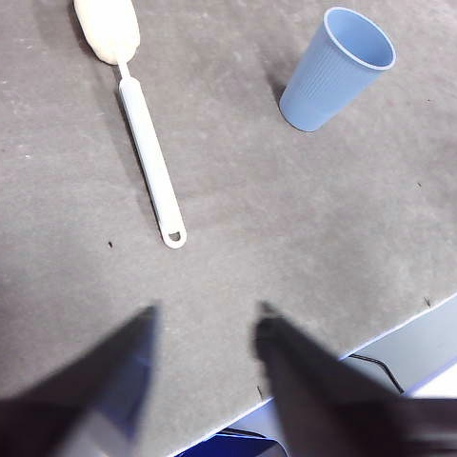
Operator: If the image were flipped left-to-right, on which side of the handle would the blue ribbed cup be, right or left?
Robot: left
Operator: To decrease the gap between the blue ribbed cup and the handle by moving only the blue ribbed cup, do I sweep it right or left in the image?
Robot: left
